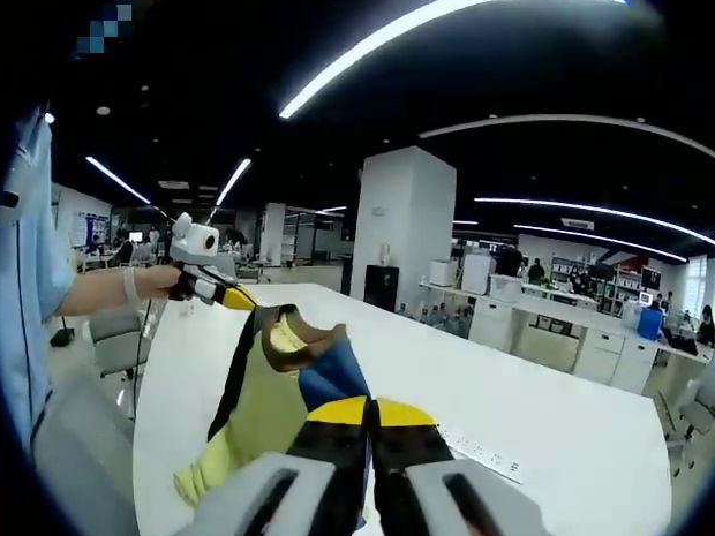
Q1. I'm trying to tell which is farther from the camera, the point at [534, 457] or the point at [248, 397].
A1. the point at [534, 457]

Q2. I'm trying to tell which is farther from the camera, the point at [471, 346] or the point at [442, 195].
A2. the point at [442, 195]

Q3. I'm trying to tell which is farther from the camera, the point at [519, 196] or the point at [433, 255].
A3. the point at [519, 196]

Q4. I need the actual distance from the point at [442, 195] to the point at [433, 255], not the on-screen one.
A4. approximately 0.889 m

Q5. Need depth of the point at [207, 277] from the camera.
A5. approximately 0.310 m

